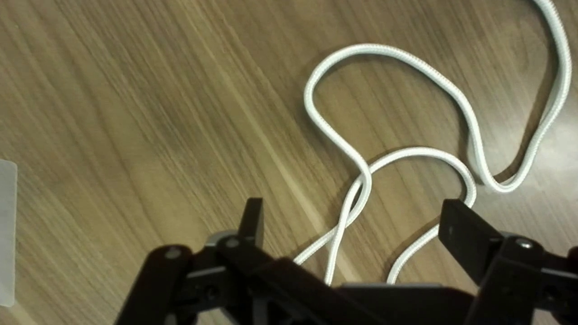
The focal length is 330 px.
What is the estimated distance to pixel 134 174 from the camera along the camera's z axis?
259 mm

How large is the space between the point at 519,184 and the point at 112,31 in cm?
30.5

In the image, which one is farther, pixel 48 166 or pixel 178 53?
pixel 48 166

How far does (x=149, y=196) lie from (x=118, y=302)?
106 mm

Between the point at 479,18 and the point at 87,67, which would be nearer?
the point at 479,18

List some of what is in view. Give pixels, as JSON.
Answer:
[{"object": "rope", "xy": [366, 178]}]

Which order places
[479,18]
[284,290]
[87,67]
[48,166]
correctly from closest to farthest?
[284,290] → [479,18] → [87,67] → [48,166]

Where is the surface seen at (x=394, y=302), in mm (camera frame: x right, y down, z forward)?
(28, 37, 89)

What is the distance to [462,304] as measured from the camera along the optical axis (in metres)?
0.088

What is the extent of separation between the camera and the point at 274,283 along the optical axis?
0.285 feet

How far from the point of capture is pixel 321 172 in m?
0.249

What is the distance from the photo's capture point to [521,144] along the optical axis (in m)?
0.235

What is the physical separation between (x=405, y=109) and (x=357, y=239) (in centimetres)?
10.5

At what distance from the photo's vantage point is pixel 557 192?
0.795 ft

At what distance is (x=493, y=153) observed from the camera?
0.781ft

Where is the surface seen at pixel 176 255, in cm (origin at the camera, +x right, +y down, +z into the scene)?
(-3.6, 2.9, 10.5)

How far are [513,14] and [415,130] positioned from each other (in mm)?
95

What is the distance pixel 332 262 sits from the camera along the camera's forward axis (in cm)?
25.7
